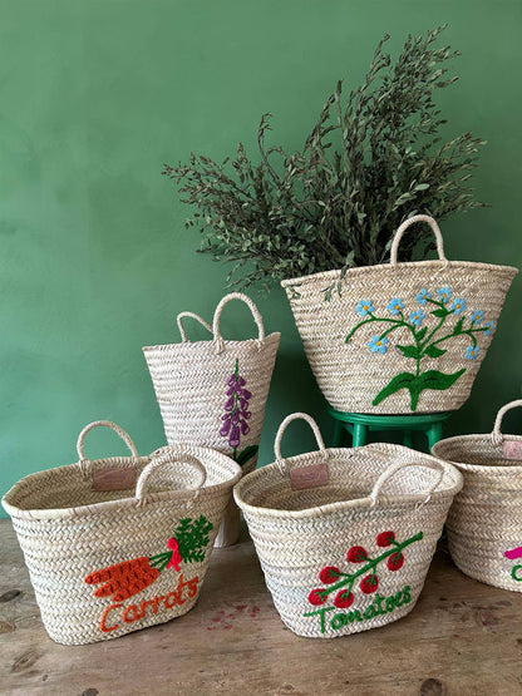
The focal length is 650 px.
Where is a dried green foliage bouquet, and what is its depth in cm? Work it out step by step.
Pixel: (339, 178)
Endpoints: (203, 251), (444, 121)
Apparent size = √((444 − 203)² + (251 − 121)²) = 274 px
True size ≈ 59.6 cm
Depth = focal length × true size ÷ apparent size = 650 × 59.6 ÷ 274 = 141.4 cm
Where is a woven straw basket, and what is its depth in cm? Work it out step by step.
Pixel: (216, 393)
Endpoints: (221, 300), (229, 543)
Apparent size = √((229 − 221)² + (543 − 300)²) = 243 px
True size ≈ 53.0 cm
Depth = focal length × true size ÷ apparent size = 650 × 53.0 ÷ 243 = 141.8 cm
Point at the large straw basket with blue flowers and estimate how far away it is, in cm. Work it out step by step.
Pixel: (400, 329)
Endpoints: (305, 349), (501, 306)
Apparent size = √((501 − 305)² + (349 − 306)²) = 201 px
True size ≈ 42.4 cm
Depth = focal length × true size ÷ apparent size = 650 × 42.4 ÷ 201 = 137.1 cm
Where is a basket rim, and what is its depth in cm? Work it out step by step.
Pixel: (404, 263)
Endpoints: (281, 281), (515, 266)
Apparent size = √((515 − 281)² + (281 − 266)²) = 234 px
True size ≈ 50.4 cm
Depth = focal length × true size ÷ apparent size = 650 × 50.4 ÷ 234 = 140.0 cm
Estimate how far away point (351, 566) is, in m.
1.13
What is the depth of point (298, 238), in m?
1.47
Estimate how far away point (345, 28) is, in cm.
163.3
